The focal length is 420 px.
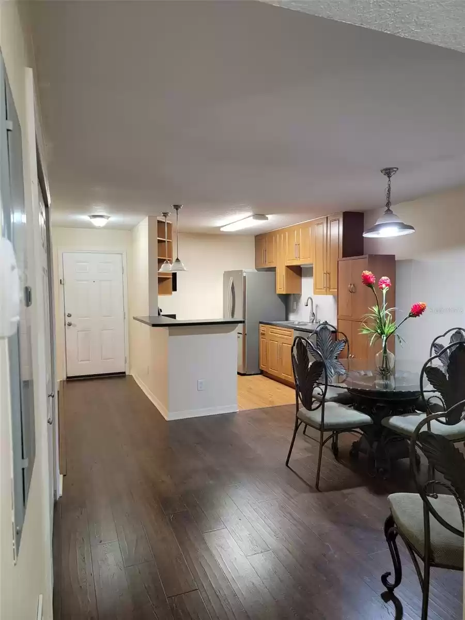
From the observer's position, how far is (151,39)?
1539mm

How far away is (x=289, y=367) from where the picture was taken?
236 inches

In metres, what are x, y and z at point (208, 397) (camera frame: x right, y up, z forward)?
(-0.27, -0.99, 4.73)

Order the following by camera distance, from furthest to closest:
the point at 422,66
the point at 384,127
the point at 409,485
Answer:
the point at 409,485 > the point at 384,127 > the point at 422,66

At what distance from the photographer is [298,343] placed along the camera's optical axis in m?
3.20

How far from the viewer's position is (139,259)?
6055 mm

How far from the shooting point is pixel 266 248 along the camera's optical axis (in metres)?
7.05

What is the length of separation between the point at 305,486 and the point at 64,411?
3091 mm

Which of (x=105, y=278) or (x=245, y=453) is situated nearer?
(x=245, y=453)

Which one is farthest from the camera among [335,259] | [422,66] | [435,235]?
[335,259]

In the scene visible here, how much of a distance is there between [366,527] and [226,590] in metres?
0.97

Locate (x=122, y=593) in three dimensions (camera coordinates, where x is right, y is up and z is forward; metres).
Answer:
(-0.52, -1.34, 1.98)

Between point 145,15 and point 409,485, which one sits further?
point 409,485

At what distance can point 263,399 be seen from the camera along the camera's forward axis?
536cm

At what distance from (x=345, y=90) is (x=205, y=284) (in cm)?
542

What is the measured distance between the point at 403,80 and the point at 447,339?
307 cm

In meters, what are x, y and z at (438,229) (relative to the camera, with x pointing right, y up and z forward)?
(2.11, 0.82, 4.27)

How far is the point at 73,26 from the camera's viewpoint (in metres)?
1.47

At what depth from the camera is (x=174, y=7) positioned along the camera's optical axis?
1.36 metres

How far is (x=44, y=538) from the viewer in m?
1.53

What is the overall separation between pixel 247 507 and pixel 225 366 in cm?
216

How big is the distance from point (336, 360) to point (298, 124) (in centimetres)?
217

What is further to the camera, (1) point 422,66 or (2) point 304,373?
(2) point 304,373
